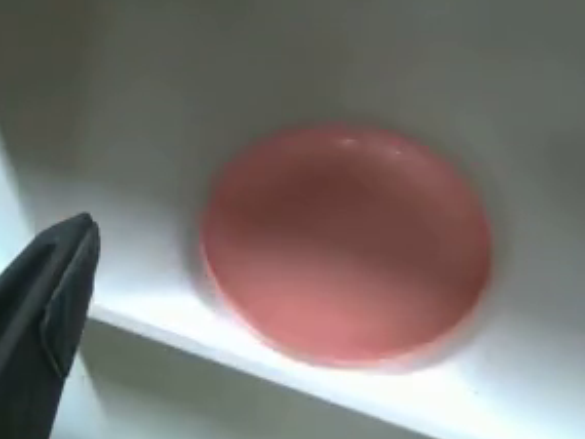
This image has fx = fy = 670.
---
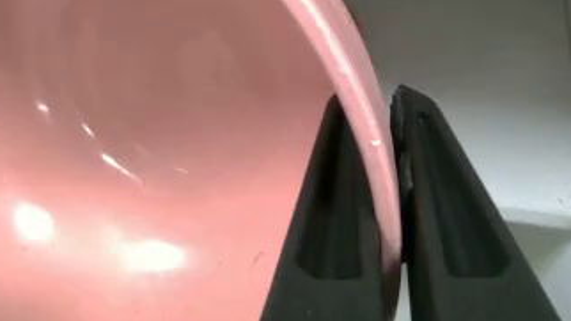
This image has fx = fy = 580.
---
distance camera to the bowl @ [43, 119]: 15.8 centimeters
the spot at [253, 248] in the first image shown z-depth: 36.4 centimeters
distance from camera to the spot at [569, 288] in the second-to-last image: 36.5 centimeters
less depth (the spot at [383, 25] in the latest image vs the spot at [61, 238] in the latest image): the spot at [61, 238] in the latest image
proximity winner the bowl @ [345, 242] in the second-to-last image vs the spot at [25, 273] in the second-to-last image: the spot at [25, 273] in the second-to-last image
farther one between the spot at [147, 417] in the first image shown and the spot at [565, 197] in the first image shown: the spot at [147, 417] in the first image shown
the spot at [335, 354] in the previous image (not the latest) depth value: 32.8 centimeters
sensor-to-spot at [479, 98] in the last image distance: 35.5 centimeters
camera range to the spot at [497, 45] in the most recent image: 37.5 centimeters
